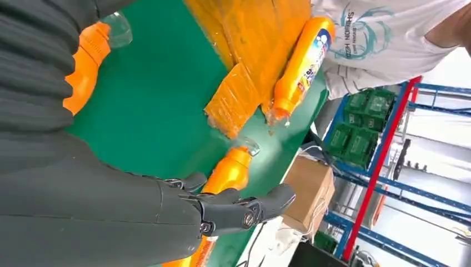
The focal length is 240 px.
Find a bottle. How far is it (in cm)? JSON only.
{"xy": [317, 34], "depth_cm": 57.2}
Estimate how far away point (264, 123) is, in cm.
62.0
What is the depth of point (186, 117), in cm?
41.7
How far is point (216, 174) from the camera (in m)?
0.474
